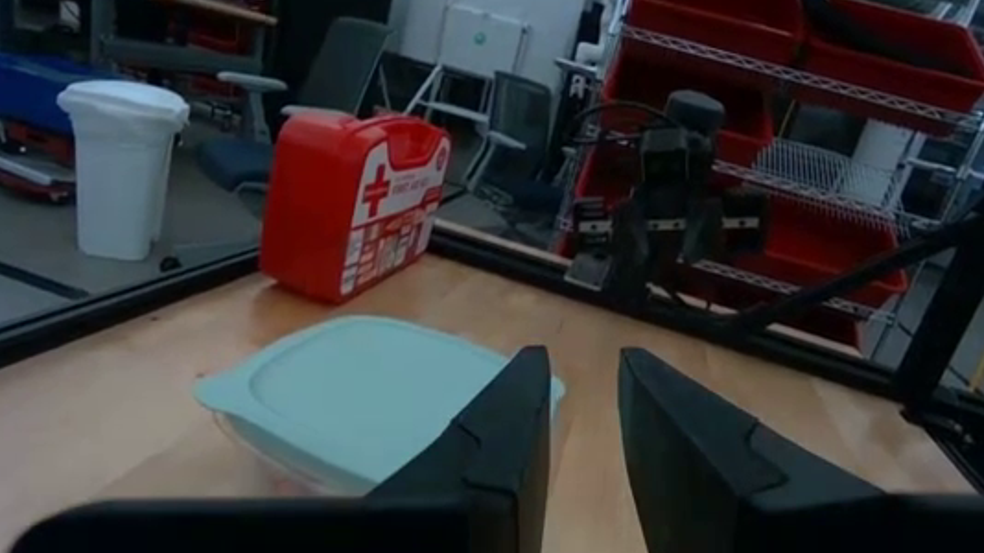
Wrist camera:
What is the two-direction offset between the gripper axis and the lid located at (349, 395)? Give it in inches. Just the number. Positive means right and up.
-4.2, -4.3
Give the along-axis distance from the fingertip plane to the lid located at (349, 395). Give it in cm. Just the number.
17.1
